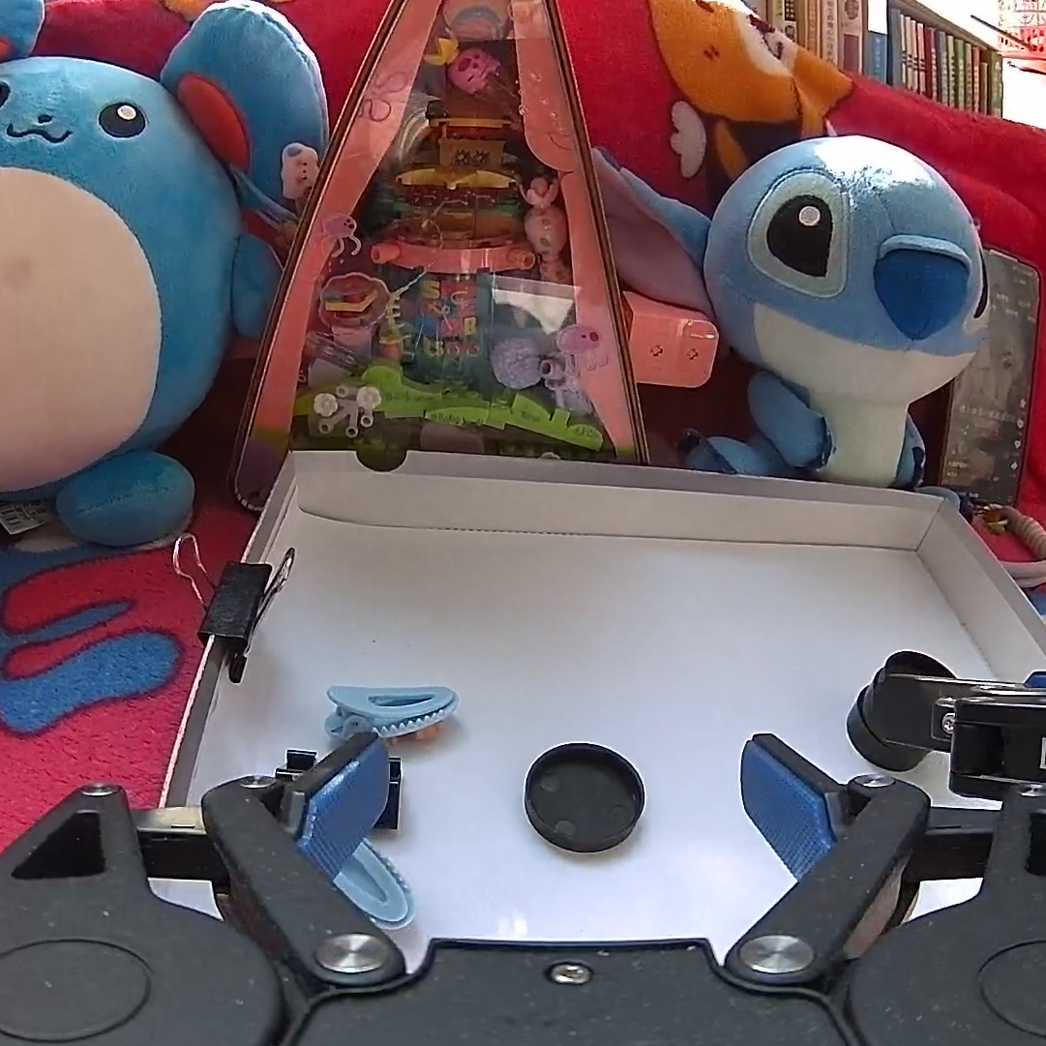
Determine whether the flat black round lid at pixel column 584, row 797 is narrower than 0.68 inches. No
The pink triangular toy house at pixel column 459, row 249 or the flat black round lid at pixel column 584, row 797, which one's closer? The flat black round lid
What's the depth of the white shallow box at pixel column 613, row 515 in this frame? 29.8 centimeters
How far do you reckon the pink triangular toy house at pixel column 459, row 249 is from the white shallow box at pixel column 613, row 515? 12.4 centimeters
